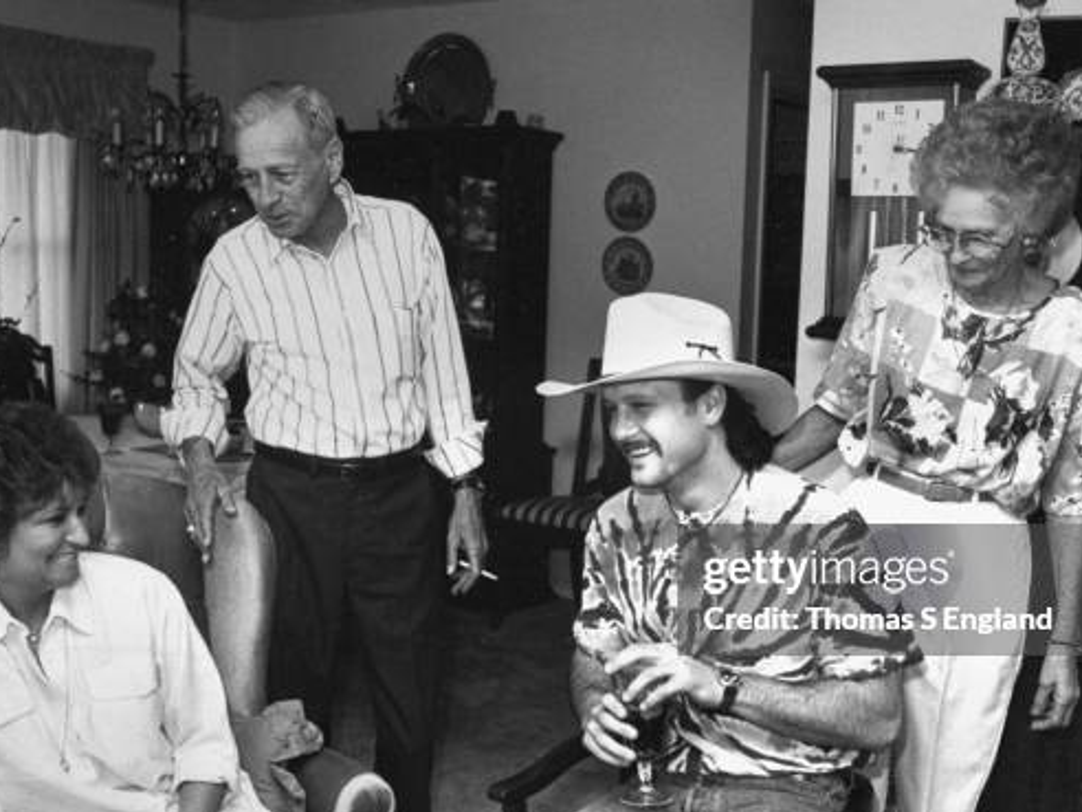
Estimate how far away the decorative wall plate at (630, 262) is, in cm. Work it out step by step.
Edges: (627, 235), (627, 295)
Real span ≈ 26.0 cm
Span in the image = 295 − 235 = 60 px
Focal length ≈ 1370 px
Depth = focal length × real span ÷ span in the image = 1370 × 26.0 ÷ 60 = 593.7 cm
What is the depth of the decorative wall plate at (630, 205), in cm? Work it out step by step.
Edges: (630, 170), (630, 233)
Real span ≈ 27.5 cm
Span in the image = 233 − 170 = 63 px
Depth = focal length × real span ÷ span in the image = 1370 × 27.5 ÷ 63 = 598.0 cm
